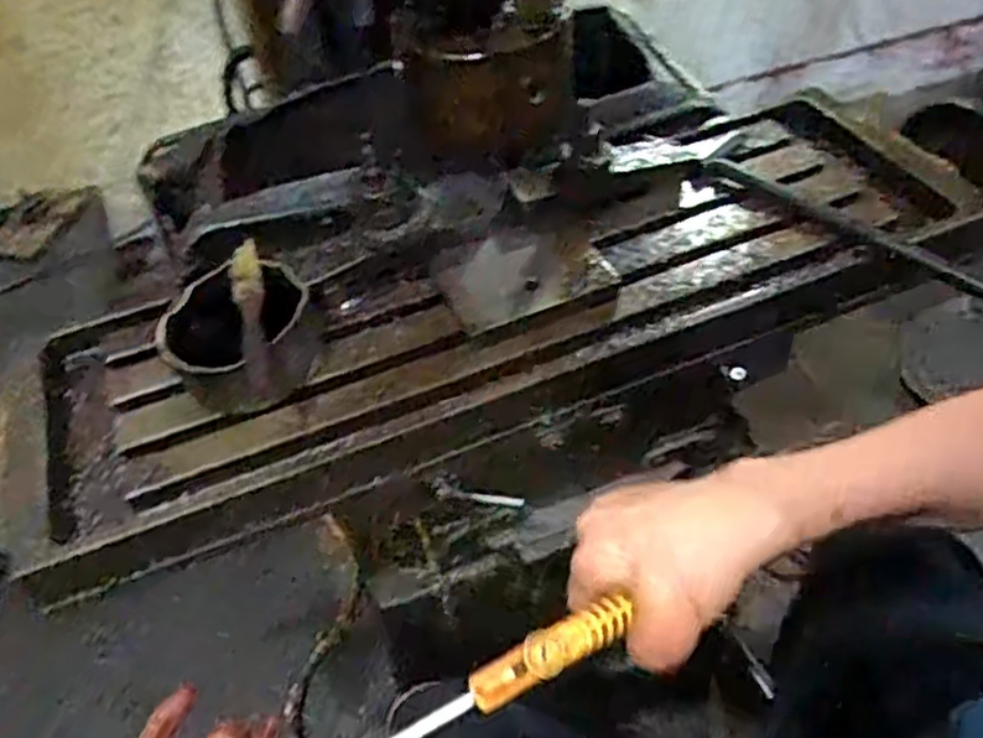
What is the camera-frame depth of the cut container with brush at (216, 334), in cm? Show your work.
Edge pixels: (155, 335), (322, 335)
Physical size across the line of sight ≈ 12.6 cm
Size in the image = 322 - 155 = 167 px
Focal length ≈ 810 px
Depth = focal length × physical size / size in the image = 810 × 12.6 / 167 = 61.1 cm
